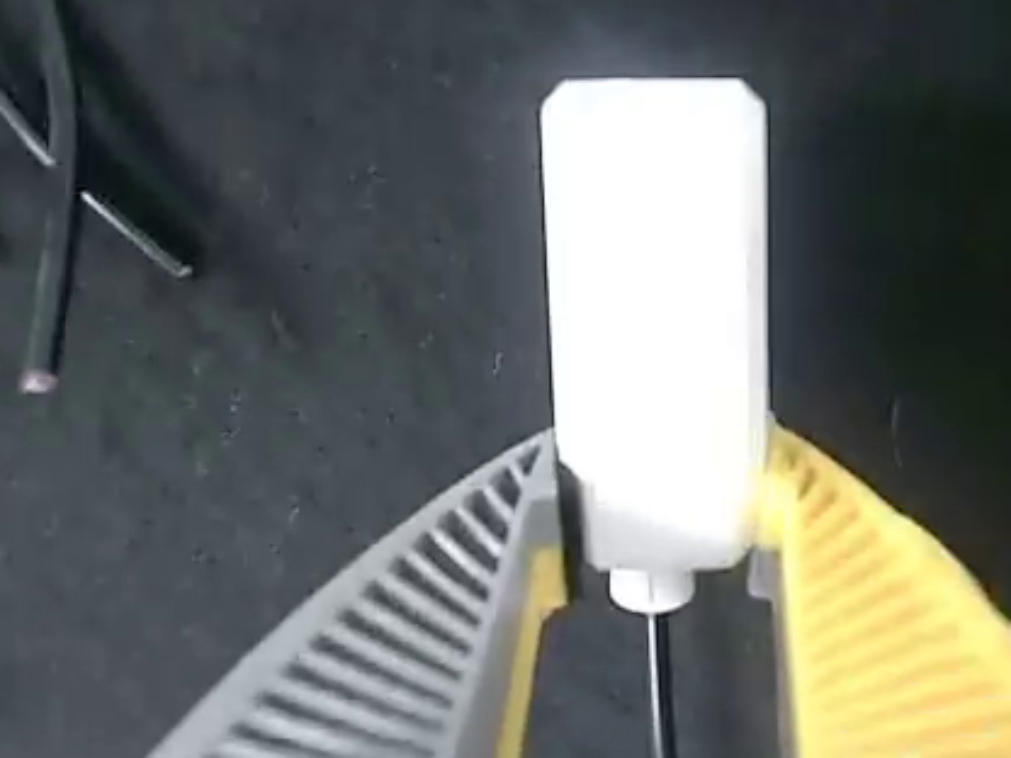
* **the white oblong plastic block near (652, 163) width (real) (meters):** 0.022
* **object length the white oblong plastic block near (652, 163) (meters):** 0.052
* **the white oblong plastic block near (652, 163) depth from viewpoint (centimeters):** 10.8
